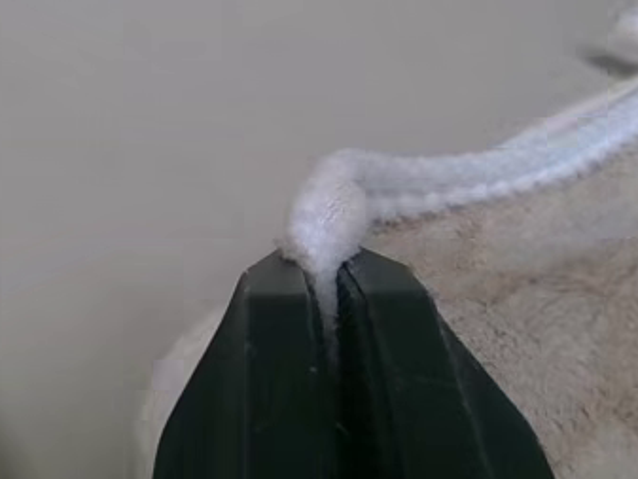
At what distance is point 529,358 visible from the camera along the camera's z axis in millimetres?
123

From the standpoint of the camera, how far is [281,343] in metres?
0.072

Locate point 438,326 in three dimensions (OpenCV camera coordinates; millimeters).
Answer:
(12, 9, 77)

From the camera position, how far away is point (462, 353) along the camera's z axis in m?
0.075

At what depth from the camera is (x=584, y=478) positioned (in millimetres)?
113

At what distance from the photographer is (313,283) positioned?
87 mm

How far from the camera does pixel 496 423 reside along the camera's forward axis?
2.69 inches

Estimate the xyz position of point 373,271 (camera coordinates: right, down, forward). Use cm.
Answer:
(0.6, 0.4, 8.8)

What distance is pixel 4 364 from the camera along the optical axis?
0.469 feet

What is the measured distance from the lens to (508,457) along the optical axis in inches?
2.58

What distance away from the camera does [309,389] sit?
0.222ft

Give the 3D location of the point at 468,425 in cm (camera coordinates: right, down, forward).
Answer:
(1.3, 1.6, 6.7)
